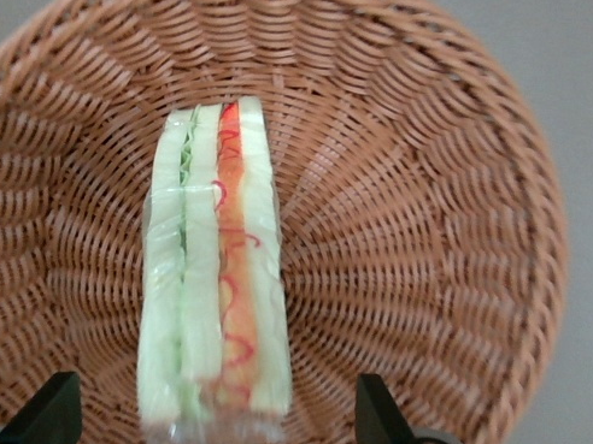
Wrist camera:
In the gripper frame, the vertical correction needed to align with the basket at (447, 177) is 6.7 centimetres up.
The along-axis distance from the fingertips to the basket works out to 8.1 centimetres.
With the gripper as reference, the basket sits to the right.
